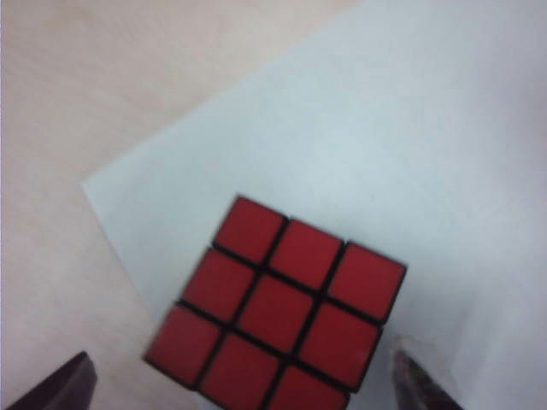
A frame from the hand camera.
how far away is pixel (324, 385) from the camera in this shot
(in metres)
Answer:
0.104m from the camera.
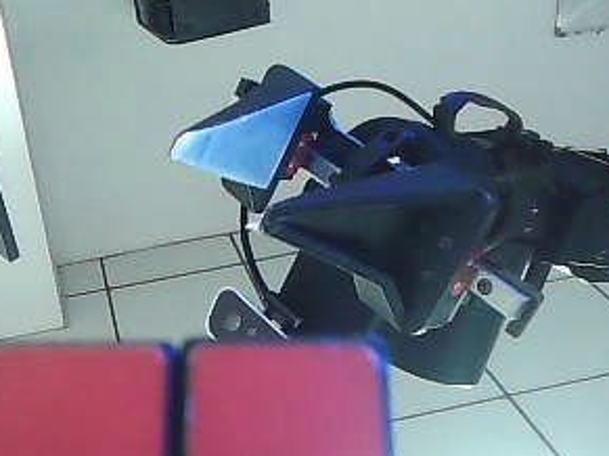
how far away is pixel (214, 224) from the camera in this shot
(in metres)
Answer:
4.029m from the camera.
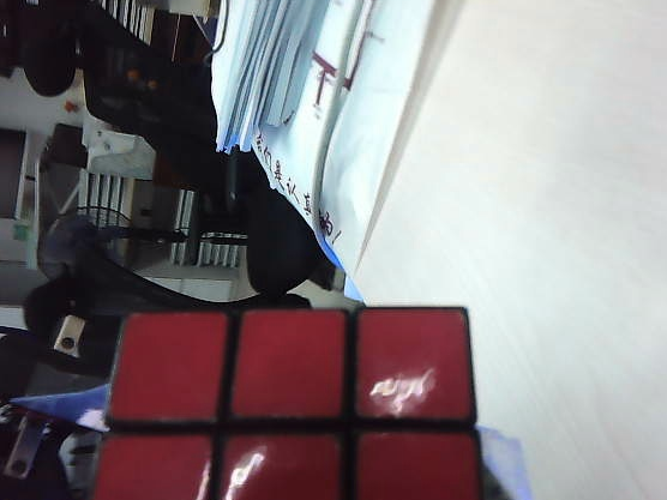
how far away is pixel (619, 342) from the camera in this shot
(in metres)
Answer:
0.201m from the camera.
